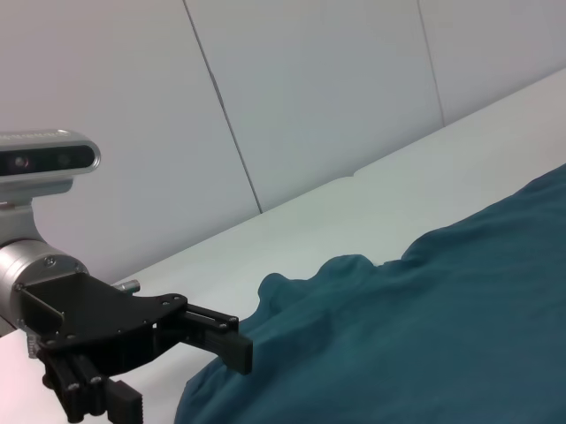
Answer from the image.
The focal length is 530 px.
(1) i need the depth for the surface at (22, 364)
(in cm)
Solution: 63.8 cm
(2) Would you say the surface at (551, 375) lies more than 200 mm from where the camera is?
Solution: yes
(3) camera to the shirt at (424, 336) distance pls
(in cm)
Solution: 42.9 cm
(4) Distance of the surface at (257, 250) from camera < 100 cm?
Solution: yes
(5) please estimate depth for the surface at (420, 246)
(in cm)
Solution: 54.7 cm
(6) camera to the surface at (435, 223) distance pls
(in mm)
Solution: 619 mm
